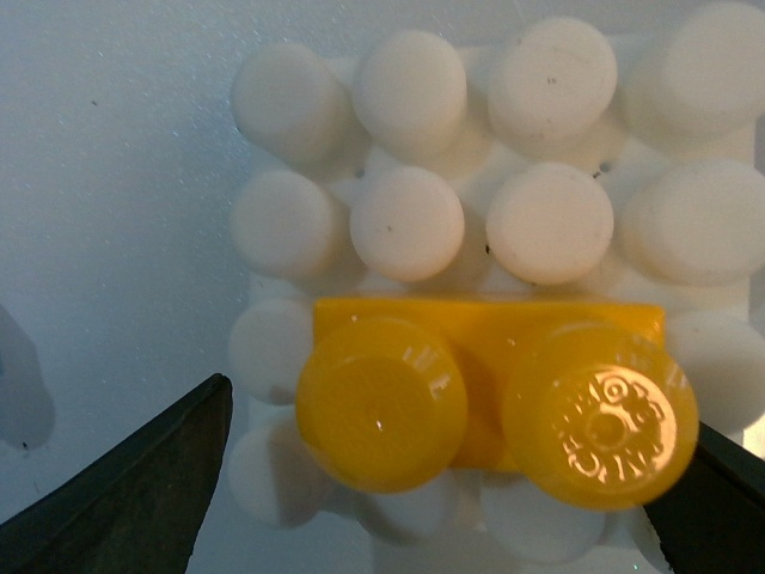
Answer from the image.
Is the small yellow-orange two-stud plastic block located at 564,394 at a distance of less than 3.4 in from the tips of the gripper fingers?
Yes.
